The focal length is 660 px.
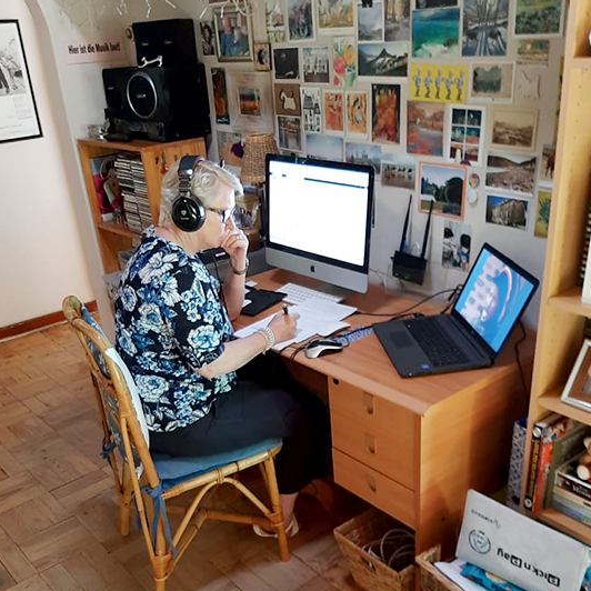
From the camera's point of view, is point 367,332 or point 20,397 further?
point 20,397

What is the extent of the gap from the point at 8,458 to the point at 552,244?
2.34 m

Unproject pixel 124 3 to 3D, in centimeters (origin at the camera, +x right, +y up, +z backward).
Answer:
(-77, 131, -298)

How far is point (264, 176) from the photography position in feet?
7.82

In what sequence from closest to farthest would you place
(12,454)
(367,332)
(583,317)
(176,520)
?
(583,317), (367,332), (176,520), (12,454)

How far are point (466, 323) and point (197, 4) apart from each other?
1.73 m

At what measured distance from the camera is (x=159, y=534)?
71.2 inches

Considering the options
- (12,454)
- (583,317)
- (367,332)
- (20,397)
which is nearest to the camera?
(583,317)

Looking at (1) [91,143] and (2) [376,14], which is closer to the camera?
(2) [376,14]

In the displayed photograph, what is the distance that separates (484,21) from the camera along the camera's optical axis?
177cm

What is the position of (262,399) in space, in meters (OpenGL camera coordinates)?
(-0.10, -0.30, -1.91)

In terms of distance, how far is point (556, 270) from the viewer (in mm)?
1465

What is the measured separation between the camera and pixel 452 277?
82.4 inches

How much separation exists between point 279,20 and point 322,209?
758 mm

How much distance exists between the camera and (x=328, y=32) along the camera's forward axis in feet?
7.24

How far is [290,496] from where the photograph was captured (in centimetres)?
208

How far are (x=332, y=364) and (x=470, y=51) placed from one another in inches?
37.1

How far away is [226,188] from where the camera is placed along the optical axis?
6.12 feet

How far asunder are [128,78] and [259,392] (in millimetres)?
1549

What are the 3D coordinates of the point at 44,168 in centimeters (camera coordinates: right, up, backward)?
(-147, 75, -387)

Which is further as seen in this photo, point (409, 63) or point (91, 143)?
point (91, 143)

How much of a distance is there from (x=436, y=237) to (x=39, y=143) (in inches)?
105

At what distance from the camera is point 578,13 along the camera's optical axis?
50.2 inches
